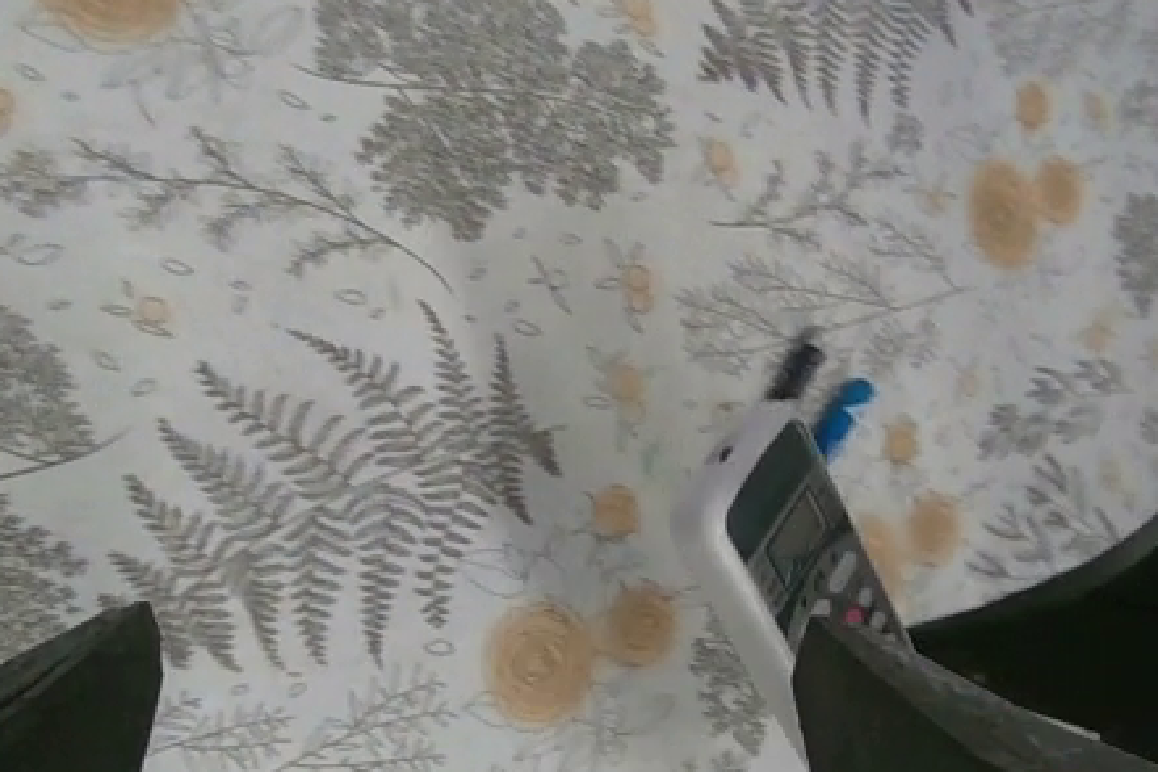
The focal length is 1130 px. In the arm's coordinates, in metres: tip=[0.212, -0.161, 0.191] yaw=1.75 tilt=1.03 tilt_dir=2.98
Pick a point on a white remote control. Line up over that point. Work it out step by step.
White remote control: at (781, 568)
Where the gripper would land: (162, 615)
Gap right in the image: about 0.136 m
Gap up in the image: about 0.013 m
Image right, in the arm's axes = (cos(yaw), sin(yaw)) = (cos(1.75), sin(1.75)) = (-0.178, 0.984)
Image up, in the arm's axes = (-sin(yaw), cos(yaw)) = (-0.984, -0.178)
Move = gap right * image right + gap up * image up = 0.136 * (-0.178, 0.984) + 0.013 * (-0.984, -0.178) = (-0.037, 0.132) m
Goal = tip + move = (0.212, -0.161) + (-0.037, 0.132) = (0.175, -0.029) m
Length of the move = sqrt((-0.037)^2 + 0.132^2) = 0.137 m
Lined up before the move (within 0.02 m)? 0.137 >= 0.02, so no
